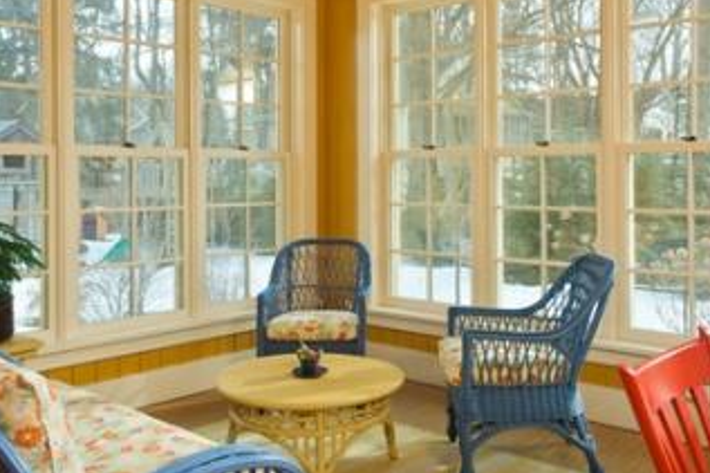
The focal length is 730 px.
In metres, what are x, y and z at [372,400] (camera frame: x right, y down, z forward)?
(0.08, 0.67, 3.05)

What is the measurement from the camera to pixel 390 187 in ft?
16.2

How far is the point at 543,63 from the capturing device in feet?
13.6

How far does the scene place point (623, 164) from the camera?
3855 mm

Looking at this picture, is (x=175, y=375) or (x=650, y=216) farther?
(x=175, y=375)

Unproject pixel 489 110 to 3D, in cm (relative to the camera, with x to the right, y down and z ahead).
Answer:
(82, -77, 437)

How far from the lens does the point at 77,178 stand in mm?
4035

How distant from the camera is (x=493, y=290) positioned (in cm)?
441

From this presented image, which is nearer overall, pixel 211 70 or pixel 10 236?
pixel 10 236

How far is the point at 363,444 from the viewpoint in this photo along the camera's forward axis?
142 inches

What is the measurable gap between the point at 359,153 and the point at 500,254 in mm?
1237

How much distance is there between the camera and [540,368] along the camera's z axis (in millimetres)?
3135

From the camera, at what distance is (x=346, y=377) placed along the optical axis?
10.7ft

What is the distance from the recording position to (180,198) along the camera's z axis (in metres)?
4.54

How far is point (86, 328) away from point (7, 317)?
0.75m

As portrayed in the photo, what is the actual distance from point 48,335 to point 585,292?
277 cm

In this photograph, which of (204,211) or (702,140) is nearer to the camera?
(702,140)

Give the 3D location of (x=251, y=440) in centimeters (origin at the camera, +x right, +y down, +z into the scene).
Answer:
(-50, 98, 363)

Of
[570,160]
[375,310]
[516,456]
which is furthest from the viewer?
[375,310]

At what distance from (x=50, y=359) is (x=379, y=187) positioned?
2267 mm

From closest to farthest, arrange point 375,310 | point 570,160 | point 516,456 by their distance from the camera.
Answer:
point 516,456 → point 570,160 → point 375,310

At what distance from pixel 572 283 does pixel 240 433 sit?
1795 millimetres

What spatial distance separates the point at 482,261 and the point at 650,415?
304cm
